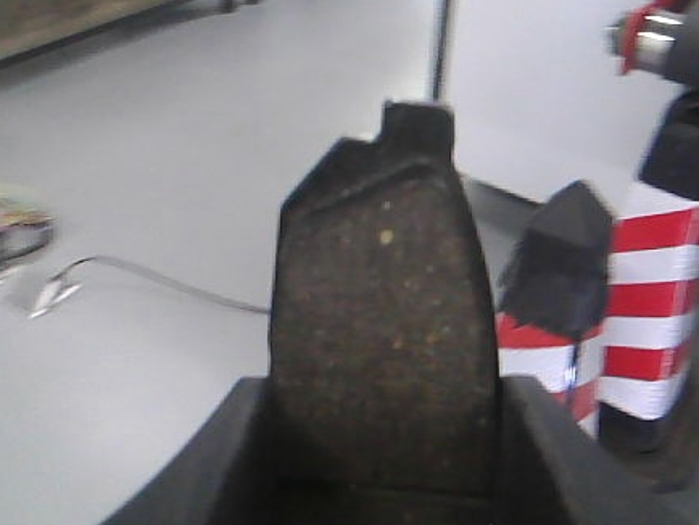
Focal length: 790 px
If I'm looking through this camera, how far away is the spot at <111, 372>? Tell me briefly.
Maybe 1.58 meters.
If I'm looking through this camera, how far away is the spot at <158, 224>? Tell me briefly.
Maybe 1.97 meters.
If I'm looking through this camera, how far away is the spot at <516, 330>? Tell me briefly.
Maybe 0.98 meters.
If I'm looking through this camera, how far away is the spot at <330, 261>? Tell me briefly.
Maybe 0.12 meters.
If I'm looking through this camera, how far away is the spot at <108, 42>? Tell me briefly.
Maybe 2.81 meters.
